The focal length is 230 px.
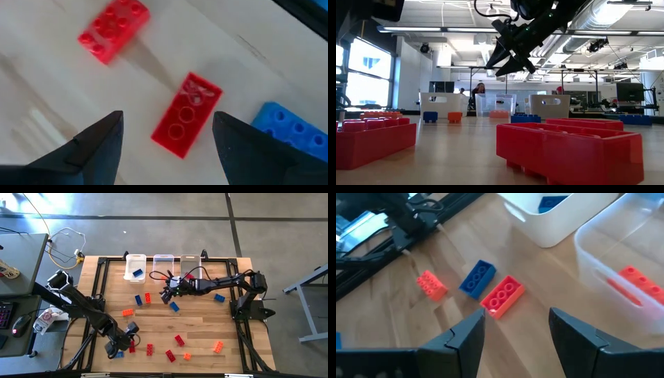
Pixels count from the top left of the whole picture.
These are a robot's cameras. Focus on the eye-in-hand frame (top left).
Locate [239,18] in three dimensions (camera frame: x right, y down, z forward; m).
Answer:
(0.070, -0.069, 0.211)

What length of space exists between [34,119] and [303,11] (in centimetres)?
27.3

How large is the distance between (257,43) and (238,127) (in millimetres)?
143

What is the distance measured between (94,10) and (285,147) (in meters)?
0.21

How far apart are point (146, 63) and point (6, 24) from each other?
15.8cm

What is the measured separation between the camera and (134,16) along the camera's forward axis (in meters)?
0.20

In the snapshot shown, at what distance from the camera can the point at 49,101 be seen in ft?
0.71

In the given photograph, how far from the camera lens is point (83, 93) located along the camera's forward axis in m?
0.21

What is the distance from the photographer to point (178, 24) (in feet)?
0.70

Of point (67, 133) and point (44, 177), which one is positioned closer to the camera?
point (44, 177)

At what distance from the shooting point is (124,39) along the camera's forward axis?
8.00 inches

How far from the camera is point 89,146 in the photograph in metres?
0.07

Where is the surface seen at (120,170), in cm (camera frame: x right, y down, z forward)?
(-4.0, 7.0, 20.6)

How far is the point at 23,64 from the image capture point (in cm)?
22.0

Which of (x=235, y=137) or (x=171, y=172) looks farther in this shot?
(x=171, y=172)

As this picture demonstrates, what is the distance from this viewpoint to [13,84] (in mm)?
219

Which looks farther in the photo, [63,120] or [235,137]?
[63,120]
